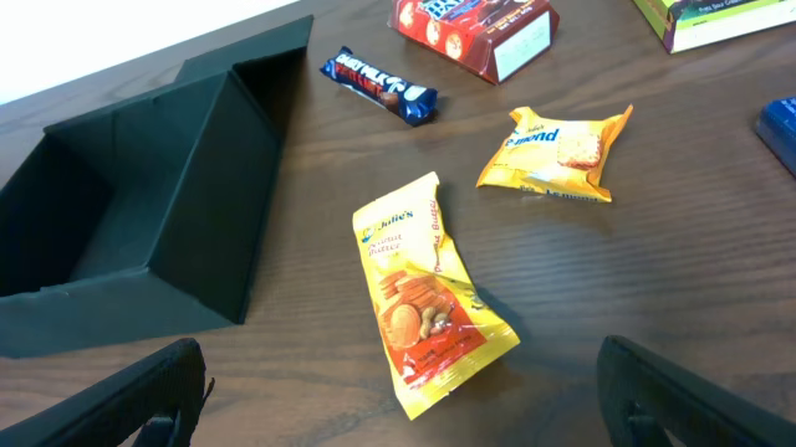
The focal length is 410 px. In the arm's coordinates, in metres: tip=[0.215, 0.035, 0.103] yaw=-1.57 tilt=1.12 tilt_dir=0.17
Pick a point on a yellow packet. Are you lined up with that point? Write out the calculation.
Yellow packet: pixel (445, 335)
Where the gripper would land, going straight down: below the image
Offset right in the image ≈ -0.006 m
Offset up in the image ≈ 0.045 m
Image right, in the arm's axes = (cos(yaw), sin(yaw)) = (cos(-1.57), sin(-1.57)) = (0.001, -1.000)
Image up, in the arm's axes = (-sin(yaw), cos(yaw)) = (1.000, 0.001)
Move = offset right × image right + offset up × image up = -0.006 × (0.001, -1.000) + 0.045 × (1.000, 0.001) = (0.045, 0.006) m
Goal = tip + move = (0.215, 0.035) + (0.045, 0.006) = (0.260, 0.041) m
Distance to move = √(0.045² + 0.006²) = 0.045 m
Lined up (within 0.02 m)? 0.045 ≥ 0.02, so no
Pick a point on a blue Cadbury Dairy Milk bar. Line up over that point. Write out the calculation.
Blue Cadbury Dairy Milk bar: pixel (402, 97)
Where the gripper would land, going straight down: below the image
Offset right in the image ≈ -0.025 m
Offset up in the image ≈ 0.236 m
Image right, in the arm's axes = (cos(yaw), sin(yaw)) = (cos(-1.57), sin(-1.57)) = (0.001, -1.000)
Image up, in the arm's axes = (-sin(yaw), cos(yaw)) = (1.000, 0.001)
Move = offset right × image right + offset up × image up = -0.025 × (0.001, -1.000) + 0.236 × (1.000, 0.001) = (0.236, 0.025) m
Goal = tip + move = (0.215, 0.035) + (0.236, 0.025) = (0.451, 0.060) m
Distance to move = √(0.236² + 0.025²) = 0.237 m
Lined up to begin with (within 0.02 m)? 0.237 ≥ 0.02, so no
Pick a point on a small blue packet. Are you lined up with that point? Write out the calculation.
Small blue packet: pixel (777, 116)
Where the gripper would land, going straight down: below the image
Offset right in the image ≈ 0.177 m
Offset up in the image ≈ 0.142 m
Image right, in the arm's axes = (cos(yaw), sin(yaw)) = (cos(-1.57), sin(-1.57)) = (0.001, -1.000)
Image up, in the arm's axes = (-sin(yaw), cos(yaw)) = (1.000, 0.001)
Move = offset right × image right + offset up × image up = 0.177 × (0.001, -1.000) + 0.142 × (1.000, 0.001) = (0.142, -0.177) m
Goal = tip + move = (0.215, 0.035) + (0.142, -0.177) = (0.357, -0.142) m
Distance to move = √(0.142² + (-0.177)²) = 0.227 m
Lined up (within 0.02 m)? 0.227 ≥ 0.02, so no
